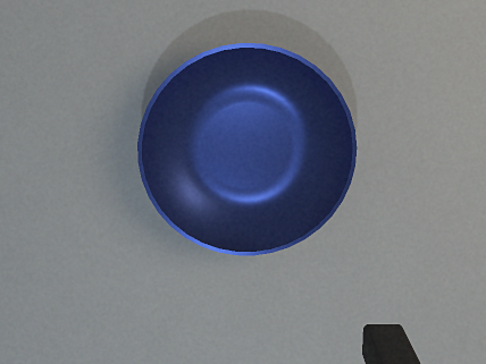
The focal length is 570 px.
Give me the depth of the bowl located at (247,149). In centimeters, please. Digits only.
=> 42.5
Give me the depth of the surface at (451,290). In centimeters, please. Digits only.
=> 46.9
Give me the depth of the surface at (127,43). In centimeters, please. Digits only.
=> 40.4
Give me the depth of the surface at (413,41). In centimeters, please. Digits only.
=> 40.9
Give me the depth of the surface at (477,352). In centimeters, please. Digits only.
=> 48.6
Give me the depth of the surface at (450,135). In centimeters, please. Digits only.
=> 43.0
